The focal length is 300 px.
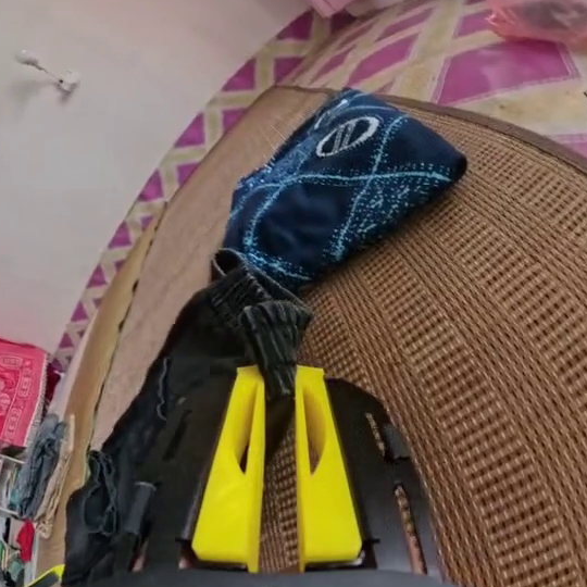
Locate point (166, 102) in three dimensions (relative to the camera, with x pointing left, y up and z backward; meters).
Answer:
(0.921, 1.502, -2.056)

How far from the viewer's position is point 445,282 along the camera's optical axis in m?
0.288

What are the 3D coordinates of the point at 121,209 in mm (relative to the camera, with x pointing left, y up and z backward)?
(1501, 811, -2492)

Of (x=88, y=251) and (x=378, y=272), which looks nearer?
(x=378, y=272)

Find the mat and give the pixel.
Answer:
(572, 381)

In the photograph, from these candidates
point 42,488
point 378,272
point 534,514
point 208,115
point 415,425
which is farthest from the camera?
point 208,115

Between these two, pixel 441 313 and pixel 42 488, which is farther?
pixel 42 488

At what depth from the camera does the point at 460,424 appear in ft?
0.676

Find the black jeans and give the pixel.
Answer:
(140, 422)

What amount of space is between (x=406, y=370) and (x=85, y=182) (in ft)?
9.508

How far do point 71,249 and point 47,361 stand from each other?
180.4 cm

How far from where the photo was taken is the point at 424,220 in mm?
348

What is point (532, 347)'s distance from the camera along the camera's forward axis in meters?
0.198

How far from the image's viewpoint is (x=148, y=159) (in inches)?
89.98

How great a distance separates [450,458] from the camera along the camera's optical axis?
196 millimetres

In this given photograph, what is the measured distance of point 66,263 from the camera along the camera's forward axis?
103.91 inches

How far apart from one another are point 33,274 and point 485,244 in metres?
3.690

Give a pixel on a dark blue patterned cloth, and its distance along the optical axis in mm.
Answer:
(339,184), 420 mm

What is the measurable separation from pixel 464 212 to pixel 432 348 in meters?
0.163

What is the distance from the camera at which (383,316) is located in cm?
32.1
